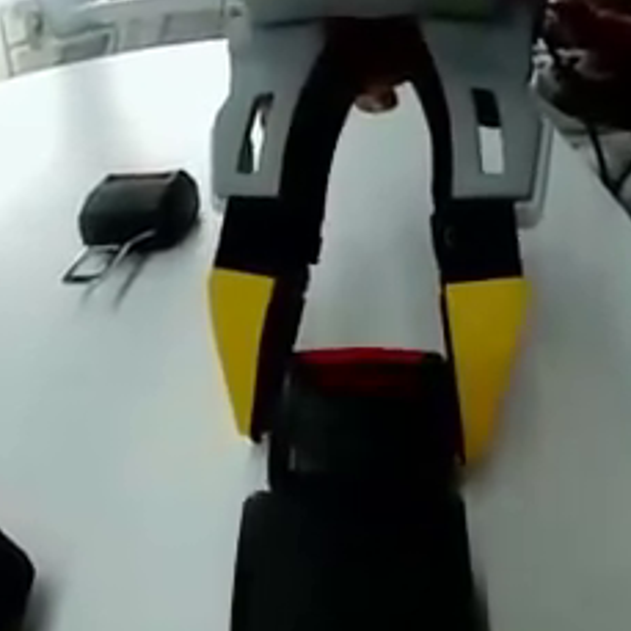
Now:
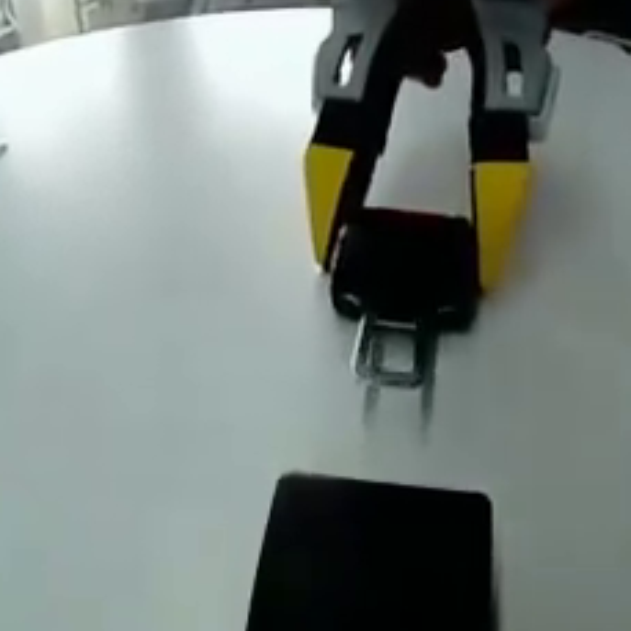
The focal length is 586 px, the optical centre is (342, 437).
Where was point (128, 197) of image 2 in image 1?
out of view
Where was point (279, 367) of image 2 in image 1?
out of view
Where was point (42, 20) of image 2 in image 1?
out of view
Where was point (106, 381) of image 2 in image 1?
out of view
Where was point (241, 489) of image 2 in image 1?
out of view
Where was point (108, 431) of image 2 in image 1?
out of view
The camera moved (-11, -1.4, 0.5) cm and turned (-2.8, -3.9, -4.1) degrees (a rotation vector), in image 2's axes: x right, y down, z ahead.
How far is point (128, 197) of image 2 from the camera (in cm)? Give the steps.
In image 1: out of view, so can't triangulate
Estimated depth ≈ 28.3 cm
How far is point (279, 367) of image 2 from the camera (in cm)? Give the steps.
In image 1: out of view, so can't triangulate
Estimated depth ≈ 19.9 cm
